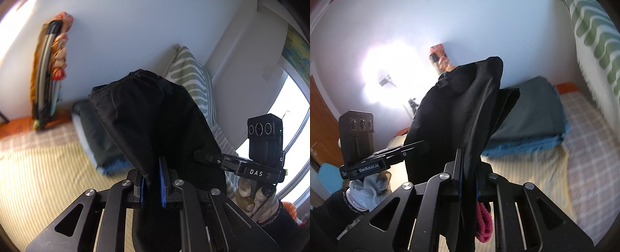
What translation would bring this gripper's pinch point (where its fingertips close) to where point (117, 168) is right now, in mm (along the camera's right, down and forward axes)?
(-90, 66, 149)

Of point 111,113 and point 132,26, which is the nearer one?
point 111,113

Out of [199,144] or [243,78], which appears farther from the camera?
[243,78]

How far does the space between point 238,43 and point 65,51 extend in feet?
4.097

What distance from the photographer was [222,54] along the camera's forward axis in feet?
2.461

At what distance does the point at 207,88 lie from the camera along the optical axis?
0.778 metres

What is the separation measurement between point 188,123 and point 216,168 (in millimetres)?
84

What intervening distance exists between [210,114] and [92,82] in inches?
33.81

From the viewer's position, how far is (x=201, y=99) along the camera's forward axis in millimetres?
576

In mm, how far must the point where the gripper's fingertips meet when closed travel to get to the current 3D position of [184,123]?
80

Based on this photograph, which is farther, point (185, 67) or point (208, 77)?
point (208, 77)

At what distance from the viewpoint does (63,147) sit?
0.811 ft

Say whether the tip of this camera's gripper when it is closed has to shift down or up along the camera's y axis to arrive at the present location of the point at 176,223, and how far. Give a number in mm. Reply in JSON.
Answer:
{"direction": "down", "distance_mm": 70}

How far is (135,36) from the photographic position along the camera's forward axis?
0.344m

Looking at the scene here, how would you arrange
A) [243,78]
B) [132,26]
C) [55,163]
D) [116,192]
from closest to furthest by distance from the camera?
[116,192], [55,163], [132,26], [243,78]

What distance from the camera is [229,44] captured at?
672 millimetres

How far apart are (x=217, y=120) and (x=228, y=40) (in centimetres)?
77.7

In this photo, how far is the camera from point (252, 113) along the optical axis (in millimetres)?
824

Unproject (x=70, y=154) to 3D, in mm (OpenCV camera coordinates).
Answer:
(-209, 65, 248)

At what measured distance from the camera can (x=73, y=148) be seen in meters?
0.260

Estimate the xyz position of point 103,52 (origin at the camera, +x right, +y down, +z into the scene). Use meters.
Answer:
(-0.166, -0.253, 0.315)

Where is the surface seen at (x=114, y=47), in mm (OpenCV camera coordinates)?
(-133, -280, 328)

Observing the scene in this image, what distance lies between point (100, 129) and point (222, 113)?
110.8 cm

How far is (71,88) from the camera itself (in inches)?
12.72

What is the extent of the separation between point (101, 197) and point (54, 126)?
342 millimetres

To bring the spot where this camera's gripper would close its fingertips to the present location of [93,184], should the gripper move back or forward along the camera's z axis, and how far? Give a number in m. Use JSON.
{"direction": "forward", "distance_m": 0.096}

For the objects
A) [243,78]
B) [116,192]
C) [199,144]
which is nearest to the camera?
[116,192]
